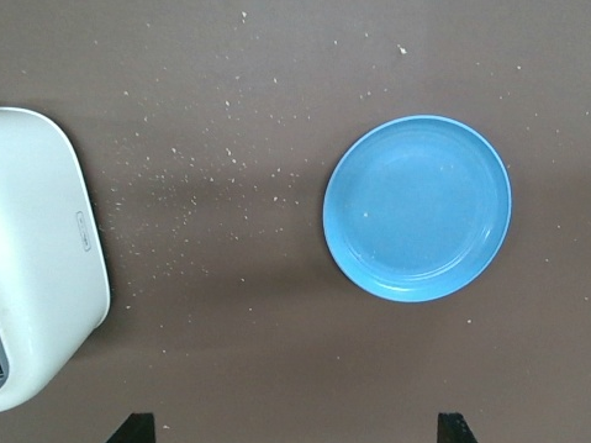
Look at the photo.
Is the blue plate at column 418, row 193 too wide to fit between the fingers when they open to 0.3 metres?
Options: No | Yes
No
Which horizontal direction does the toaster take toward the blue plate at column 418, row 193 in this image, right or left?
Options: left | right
right
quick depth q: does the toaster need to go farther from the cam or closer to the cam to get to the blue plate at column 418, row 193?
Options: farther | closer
farther
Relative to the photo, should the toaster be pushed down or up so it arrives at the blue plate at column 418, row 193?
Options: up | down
up
